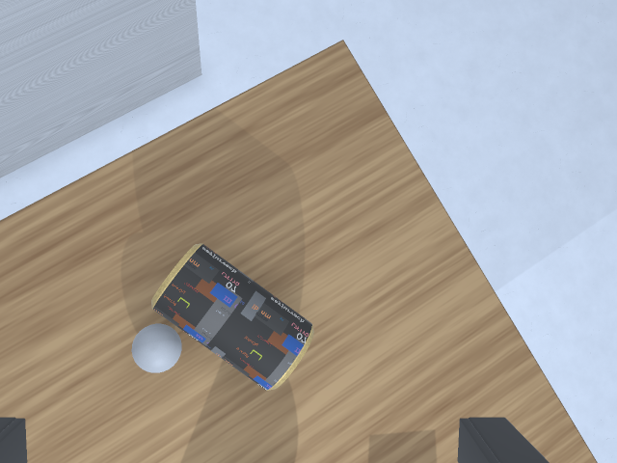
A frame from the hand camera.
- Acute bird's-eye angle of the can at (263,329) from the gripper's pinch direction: 35°
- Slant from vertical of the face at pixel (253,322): 80°
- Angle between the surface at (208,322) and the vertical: 64°
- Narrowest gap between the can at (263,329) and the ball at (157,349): 0.6cm
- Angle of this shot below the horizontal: 79°
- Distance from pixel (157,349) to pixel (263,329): 8.7cm
